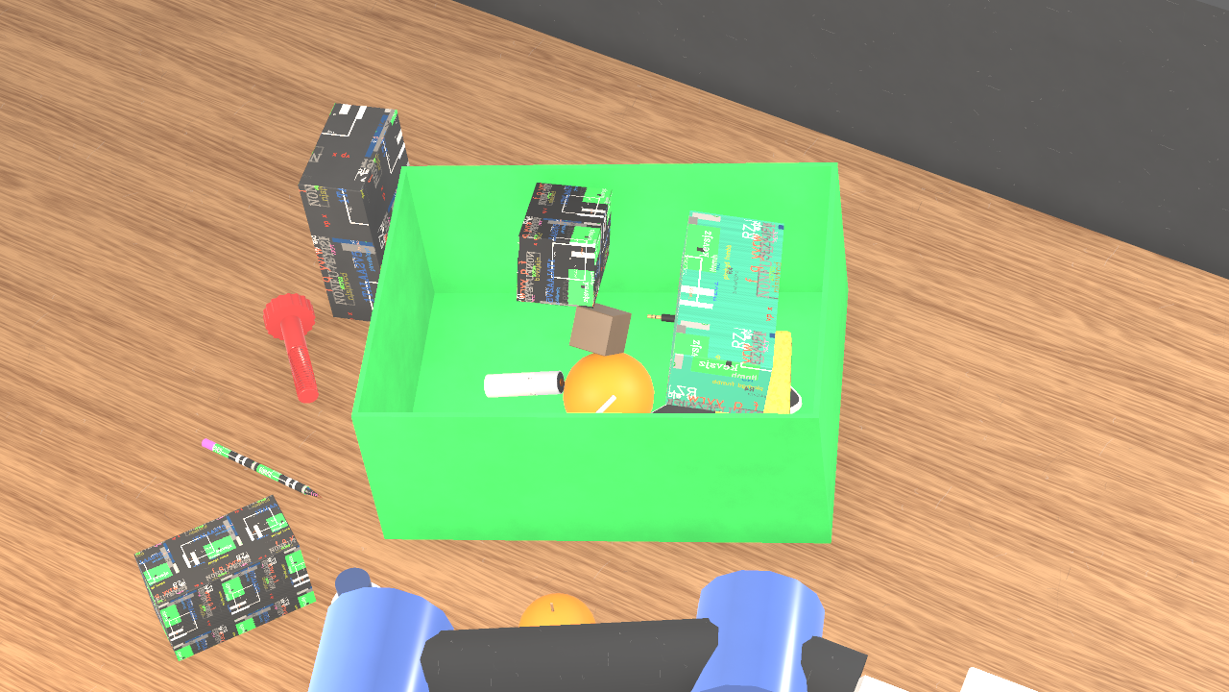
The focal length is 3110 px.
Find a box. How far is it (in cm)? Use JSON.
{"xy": [226, 577], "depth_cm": 266.8}
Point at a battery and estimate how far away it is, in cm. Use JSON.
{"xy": [524, 383], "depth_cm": 278.2}
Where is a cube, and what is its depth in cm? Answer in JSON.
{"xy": [600, 330], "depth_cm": 275.6}
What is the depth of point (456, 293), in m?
2.97
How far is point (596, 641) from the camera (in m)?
2.07
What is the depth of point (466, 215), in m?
2.88
